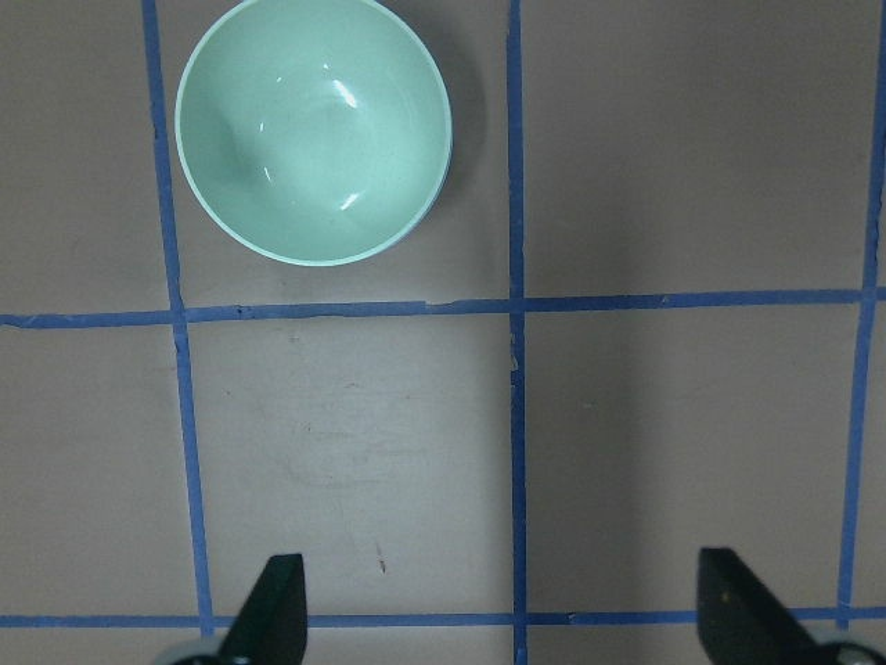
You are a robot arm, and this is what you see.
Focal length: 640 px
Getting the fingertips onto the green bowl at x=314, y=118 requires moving 0.102 m to the left, 0.169 m up and 0.284 m forward.
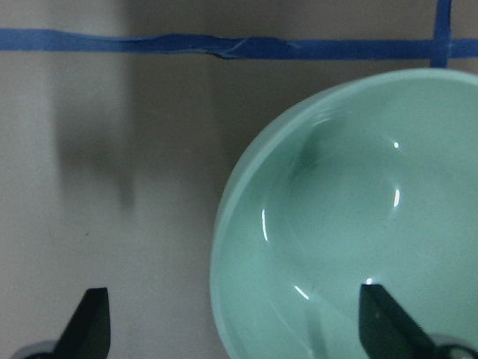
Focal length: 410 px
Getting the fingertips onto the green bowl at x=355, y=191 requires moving 0.069 m to the right, 0.028 m up and 0.059 m forward.
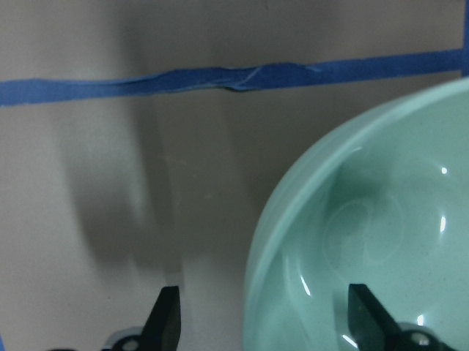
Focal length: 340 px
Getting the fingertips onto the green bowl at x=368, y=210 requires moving 0.051 m to the right, 0.041 m up and 0.007 m forward.
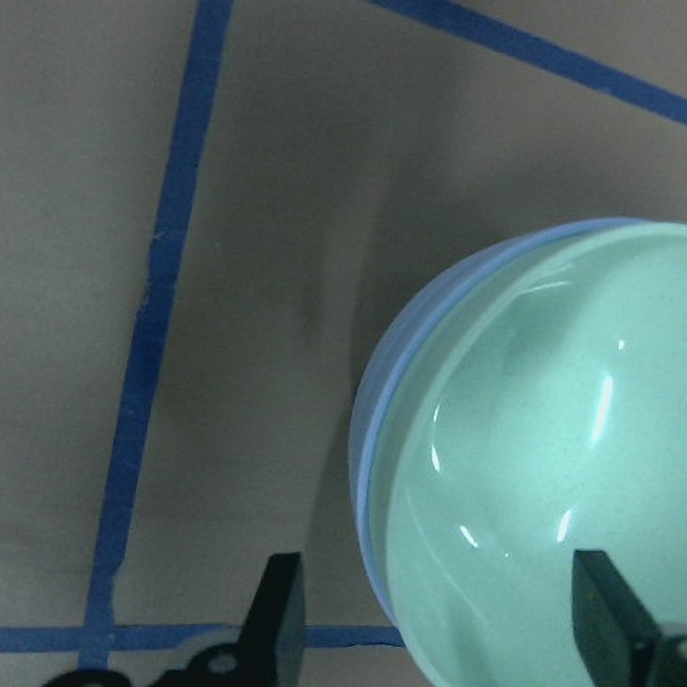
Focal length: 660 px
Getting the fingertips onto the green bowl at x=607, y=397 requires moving 0.075 m to the right, 0.025 m up and 0.107 m forward.
